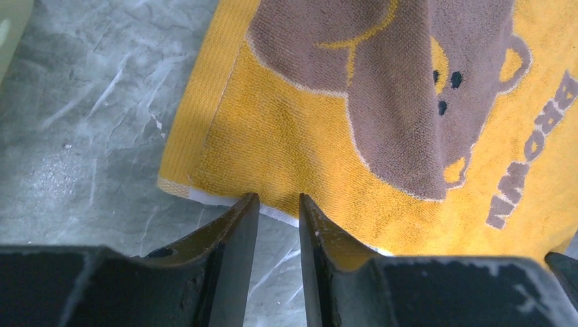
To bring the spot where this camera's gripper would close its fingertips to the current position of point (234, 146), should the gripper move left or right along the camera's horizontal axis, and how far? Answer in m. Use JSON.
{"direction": "left", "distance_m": 0.019}

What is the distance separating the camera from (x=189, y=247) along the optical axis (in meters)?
0.081

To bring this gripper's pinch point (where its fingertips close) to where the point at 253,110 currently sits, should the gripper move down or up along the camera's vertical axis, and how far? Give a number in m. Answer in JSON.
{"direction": "up", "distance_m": 0.043}

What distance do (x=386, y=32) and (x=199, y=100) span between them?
99mm

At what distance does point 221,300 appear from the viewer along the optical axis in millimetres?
70

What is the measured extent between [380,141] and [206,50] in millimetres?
108

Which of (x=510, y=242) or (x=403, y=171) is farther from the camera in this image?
(x=510, y=242)

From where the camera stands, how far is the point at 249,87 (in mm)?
132

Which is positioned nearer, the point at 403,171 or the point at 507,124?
the point at 403,171

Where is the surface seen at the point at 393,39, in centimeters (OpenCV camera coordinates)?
(5.4, -6.5, 15.0)

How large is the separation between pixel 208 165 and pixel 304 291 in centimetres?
8.4

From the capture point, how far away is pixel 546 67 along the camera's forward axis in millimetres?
221

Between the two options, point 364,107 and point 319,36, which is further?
point 364,107

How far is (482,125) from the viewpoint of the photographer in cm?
21.2

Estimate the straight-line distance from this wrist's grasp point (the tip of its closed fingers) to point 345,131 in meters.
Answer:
0.054

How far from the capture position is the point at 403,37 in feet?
0.492

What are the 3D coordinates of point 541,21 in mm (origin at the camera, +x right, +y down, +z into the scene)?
(176, -100, 202)

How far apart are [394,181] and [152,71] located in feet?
0.486

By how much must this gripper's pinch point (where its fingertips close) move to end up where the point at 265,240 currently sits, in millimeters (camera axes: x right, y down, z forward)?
(-7, 25, 18)

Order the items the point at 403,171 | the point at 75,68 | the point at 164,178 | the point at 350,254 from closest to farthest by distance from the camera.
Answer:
1. the point at 350,254
2. the point at 75,68
3. the point at 164,178
4. the point at 403,171

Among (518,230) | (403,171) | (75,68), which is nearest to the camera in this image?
(75,68)

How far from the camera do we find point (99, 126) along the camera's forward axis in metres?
0.113

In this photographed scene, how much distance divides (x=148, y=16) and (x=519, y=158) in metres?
0.290

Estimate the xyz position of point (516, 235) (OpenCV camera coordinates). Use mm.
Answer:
(228, 70, 291)

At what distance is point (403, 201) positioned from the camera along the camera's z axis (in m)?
0.195

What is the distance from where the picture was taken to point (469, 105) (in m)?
0.198

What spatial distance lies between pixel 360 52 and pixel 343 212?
0.092 meters
